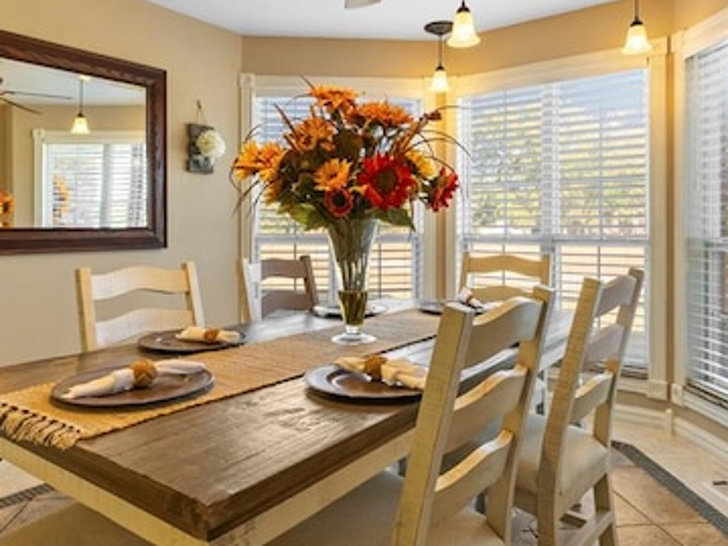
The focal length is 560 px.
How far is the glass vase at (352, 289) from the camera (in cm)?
168.6
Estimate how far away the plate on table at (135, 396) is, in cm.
123.2
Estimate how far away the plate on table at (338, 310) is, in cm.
233.9
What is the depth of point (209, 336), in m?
1.75
